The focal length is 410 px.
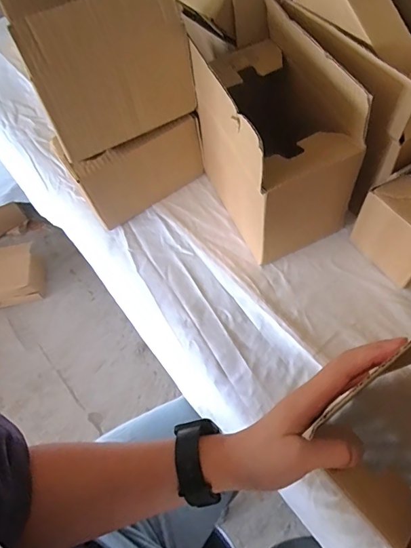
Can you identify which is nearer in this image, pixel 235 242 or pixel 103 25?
pixel 103 25

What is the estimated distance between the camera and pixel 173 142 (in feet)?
1.778

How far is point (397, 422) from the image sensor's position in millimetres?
441

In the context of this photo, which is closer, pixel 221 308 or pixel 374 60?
pixel 374 60

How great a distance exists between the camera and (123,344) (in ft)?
3.817

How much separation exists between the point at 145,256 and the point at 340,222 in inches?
10.78

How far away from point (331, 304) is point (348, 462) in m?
0.248

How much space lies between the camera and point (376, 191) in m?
0.457

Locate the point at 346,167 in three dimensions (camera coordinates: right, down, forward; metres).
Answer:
(0.155, -0.118, 0.436)

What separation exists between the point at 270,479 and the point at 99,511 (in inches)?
5.41

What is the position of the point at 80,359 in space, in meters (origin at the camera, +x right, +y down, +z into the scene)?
(-0.346, 0.233, 1.166)

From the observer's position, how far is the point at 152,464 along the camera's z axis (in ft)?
1.125

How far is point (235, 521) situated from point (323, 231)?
0.743 meters

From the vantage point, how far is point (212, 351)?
510 mm

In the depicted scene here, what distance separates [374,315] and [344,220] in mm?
131

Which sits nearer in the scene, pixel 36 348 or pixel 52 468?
pixel 52 468

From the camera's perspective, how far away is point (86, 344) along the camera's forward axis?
3.865 ft

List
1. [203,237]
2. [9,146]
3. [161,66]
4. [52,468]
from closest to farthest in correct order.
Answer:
[52,468] → [161,66] → [203,237] → [9,146]

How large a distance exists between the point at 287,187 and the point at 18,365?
101.7 cm

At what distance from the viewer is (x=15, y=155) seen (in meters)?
1.089

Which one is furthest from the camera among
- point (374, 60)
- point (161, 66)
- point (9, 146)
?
point (9, 146)

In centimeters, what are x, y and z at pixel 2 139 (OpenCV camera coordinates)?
(-50.8, -33.9, 101.7)

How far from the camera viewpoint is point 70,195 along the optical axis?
0.641 metres
